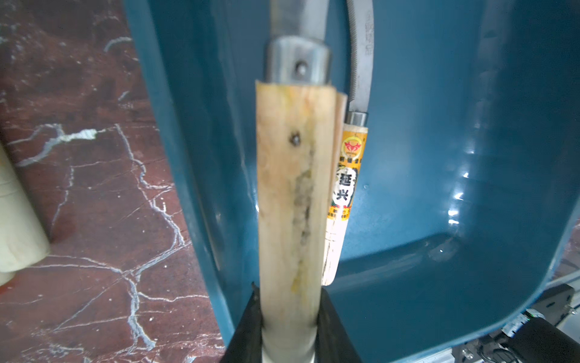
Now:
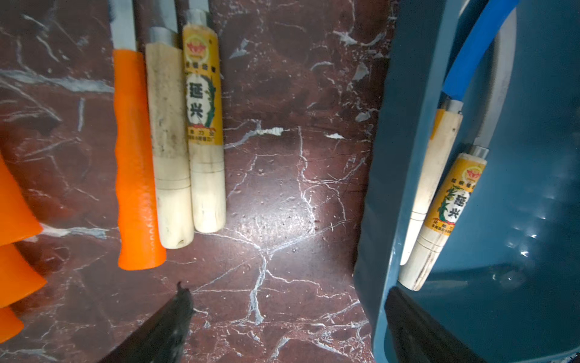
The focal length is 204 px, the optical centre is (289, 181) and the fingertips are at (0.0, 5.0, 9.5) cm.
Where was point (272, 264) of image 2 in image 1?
[144, 285]
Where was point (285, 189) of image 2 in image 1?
[127, 201]
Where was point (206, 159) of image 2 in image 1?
out of view
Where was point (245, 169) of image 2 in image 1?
[63, 186]
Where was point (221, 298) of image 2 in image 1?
[93, 331]
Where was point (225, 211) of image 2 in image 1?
[45, 238]
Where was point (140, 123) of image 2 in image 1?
out of view
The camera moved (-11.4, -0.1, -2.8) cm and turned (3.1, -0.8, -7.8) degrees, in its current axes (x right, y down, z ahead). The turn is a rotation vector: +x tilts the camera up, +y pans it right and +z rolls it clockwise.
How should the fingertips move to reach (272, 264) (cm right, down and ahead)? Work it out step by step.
In image 1: (144, 285)
Lens distortion: small
Corrected for the turn = (144, 285) rotated by (-3.1, 0.8, 7.8) degrees = (131, 277)
Disparity in x = 131 − 272 = -141 px
Pixels from centre = 131 − 289 = -158 px
Depth = (focal length × move right − pixels from centre × move ahead) / disparity = (204 × (-11.4) − (-158) × (-2.8)) / (-141) = (-2325.6 − 442.4) / (-141) = -2768 / (-141) = 19.6 cm
Right of the camera ≈ -1.6 cm
Down from the camera ≈ 7.5 cm
From the fingertips = (right, down, depth) − fingertips = (-1.6, 7.5, 19.6) − (0.0, 5.0, 9.5) = (-1.6, 2.5, 10.1) cm
If I closed now, would that point be between the fingertips? no
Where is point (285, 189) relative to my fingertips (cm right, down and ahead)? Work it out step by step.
In image 1: (127, 201)
Lens distortion: small
Corrected for the turn = (127, 201) rotated by (-3.1, 0.8, 7.8) degrees = (129, 190)
Disparity in x = 129 − 285 = -156 px
Pixels from centre = 129 − 289 = -160 px
Depth = (focal length × move right − pixels from centre × move ahead) / disparity = (204 × (-11.4) − (-160) × (-2.8)) / (-156) = (-2325.6 − 448) / (-156) = -2773.6 / (-156) = 17.8 cm
Right of the camera = (x − centre x) × depth / focal length = (285 − 289) × 17.8 / 204 = -0.3 cm
Down from the camera = (y − centre y) × depth / focal length = (189 − 181) × 17.8 / 204 = 0.7 cm
From the fingertips = (right, down, depth) − fingertips = (-0.3, 0.7, 17.8) − (0.0, 5.0, 9.5) = (-0.3, -4.3, 8.3) cm
If I closed now, would that point be between the fingertips? no
